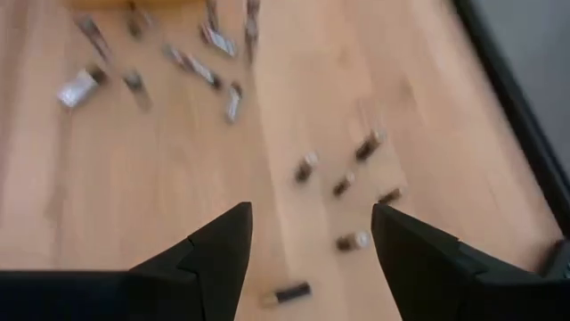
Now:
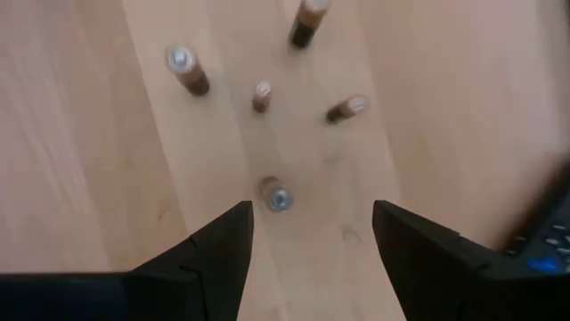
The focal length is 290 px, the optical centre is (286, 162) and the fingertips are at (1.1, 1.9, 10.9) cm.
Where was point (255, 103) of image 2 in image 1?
[336, 188]
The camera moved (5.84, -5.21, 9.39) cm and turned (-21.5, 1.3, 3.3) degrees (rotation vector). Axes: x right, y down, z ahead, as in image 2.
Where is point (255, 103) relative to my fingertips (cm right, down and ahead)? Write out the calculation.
Match in image 1: (336, 188)
Lens distortion: small
Corrected for the turn = (336, 188) rotated by (21.5, -1.3, -3.3) degrees = (329, 74)
Disparity in x = 329 - 255 = 74 px
Pixels from centre = 329 - 286 = 43 px
Depth = (focal length * move right - pixels from centre * move ahead) / disparity = (290 * 5.84 - 43 * 9.39) / 74 = (1693.6 - 403.77) / 74 = 1289.83 / 74 = 17.4 cm
Right of the camera = (x - centre x) * depth / focal length = (255 - 286) * 17.4 / 290 = -1.9 cm
Down from the camera = (y - centre y) * depth / focal length = (103 - 162) * 17.4 / 290 = -3.5 cm
Offset = (right, down, depth) - fingertips = (-1.9, -3.5, 17.4) - (1.1, 1.9, 10.9) = (-3.0, -5.4, 6.5) cm
Would the fingertips close on that exact spot? no
